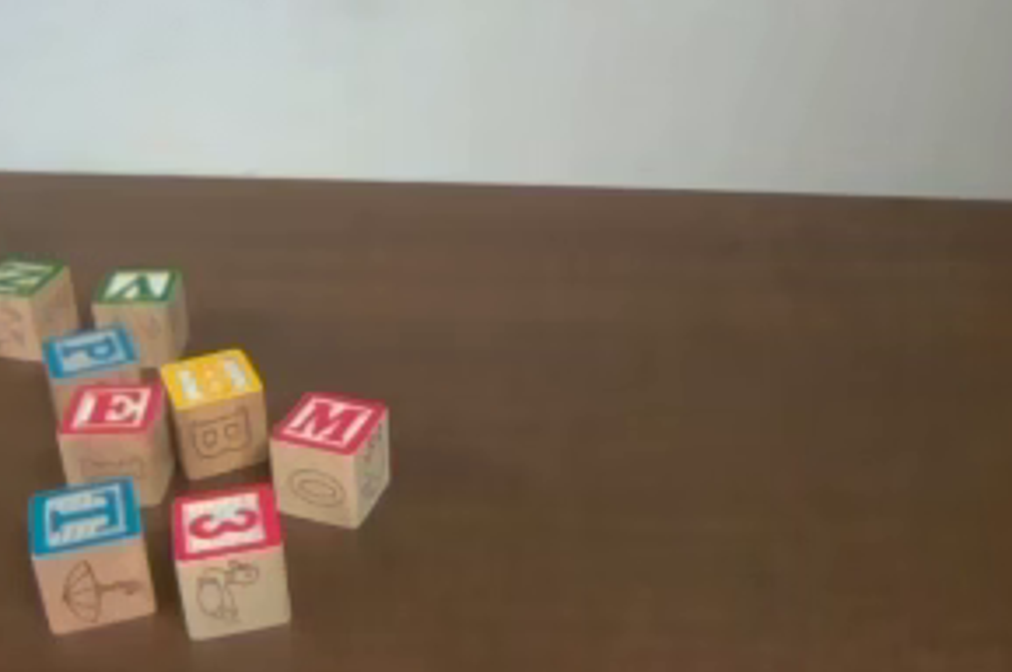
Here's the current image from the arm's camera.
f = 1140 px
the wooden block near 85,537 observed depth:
32.7 centimetres.
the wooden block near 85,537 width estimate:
3.0 centimetres.
